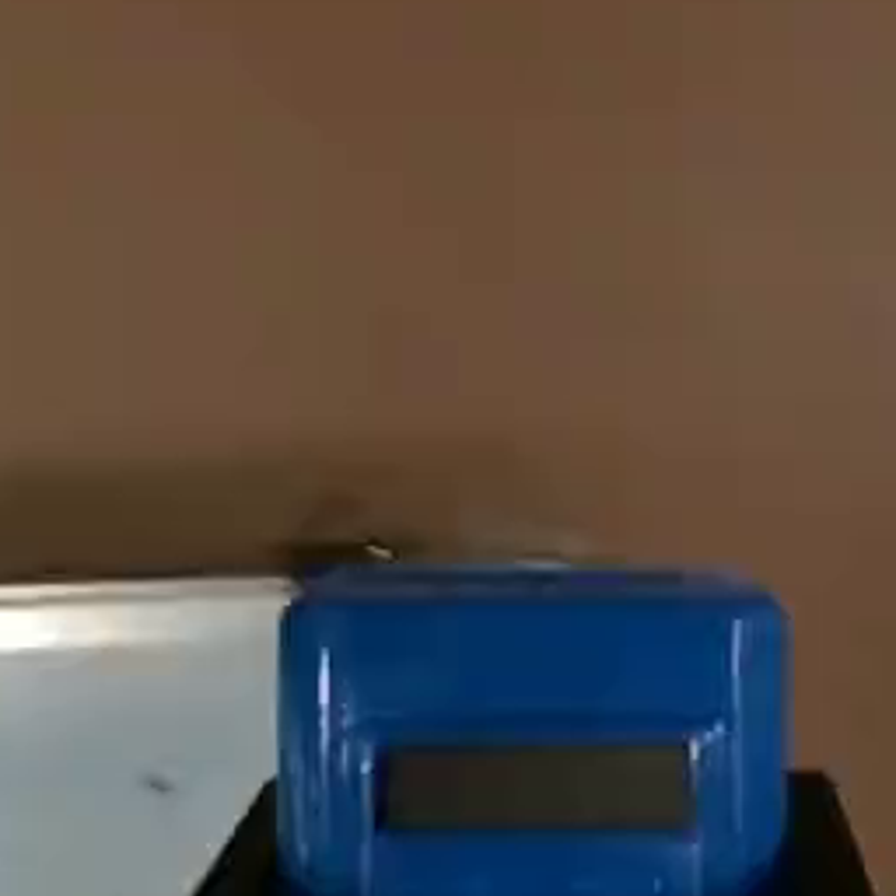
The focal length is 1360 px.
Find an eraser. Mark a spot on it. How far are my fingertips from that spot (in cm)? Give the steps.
Where the fingertips would meet: at (556, 820), depth ≈ 15.6 cm
Eraser: at (526, 813), depth ≈ 13.0 cm
Ahead = object depth − fingertip depth = 13.0 − 15.6 = -2.6 cm
Right of the fingertips ≈ -0.2 cm
Down from the fingertips ≈ -1.0 cm
Total distance = √(ahead² + right² + down²) = √((-2.6)² + (-0.2)² + (-1.0)²) = 2.8 cm
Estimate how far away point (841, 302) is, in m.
0.327
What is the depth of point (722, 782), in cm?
13.1
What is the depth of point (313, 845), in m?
0.129
